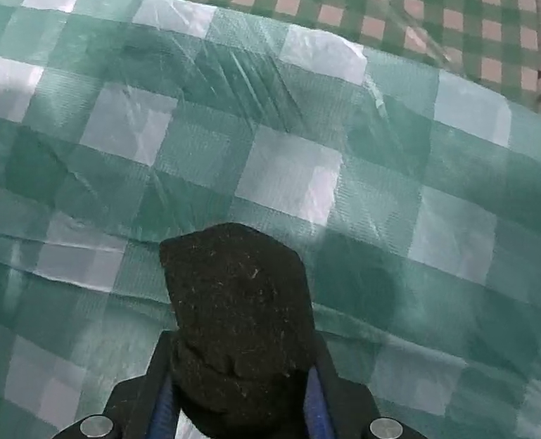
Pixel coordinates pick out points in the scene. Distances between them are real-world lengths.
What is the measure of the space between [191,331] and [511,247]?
13.2 centimetres

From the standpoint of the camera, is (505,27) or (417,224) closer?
(417,224)

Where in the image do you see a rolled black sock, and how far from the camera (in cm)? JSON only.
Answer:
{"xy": [243, 318], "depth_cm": 9.8}

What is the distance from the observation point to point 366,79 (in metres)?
0.167

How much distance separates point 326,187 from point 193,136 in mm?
55

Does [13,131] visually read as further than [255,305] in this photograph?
Yes

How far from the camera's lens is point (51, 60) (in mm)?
171

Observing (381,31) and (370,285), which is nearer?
(370,285)

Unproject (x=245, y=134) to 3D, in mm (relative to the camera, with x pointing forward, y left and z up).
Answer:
(165, 9, 33)

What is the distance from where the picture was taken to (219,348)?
0.309ft

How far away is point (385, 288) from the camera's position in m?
0.156

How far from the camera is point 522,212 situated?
15.9 cm

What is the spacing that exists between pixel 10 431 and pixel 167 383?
11.9 cm

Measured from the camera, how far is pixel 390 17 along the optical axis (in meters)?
0.536

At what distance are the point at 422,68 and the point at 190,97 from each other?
0.097 m

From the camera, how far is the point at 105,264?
15.8cm

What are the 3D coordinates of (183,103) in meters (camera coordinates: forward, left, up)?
(0.167, 0.034, 0.047)

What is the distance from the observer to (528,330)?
0.152 m
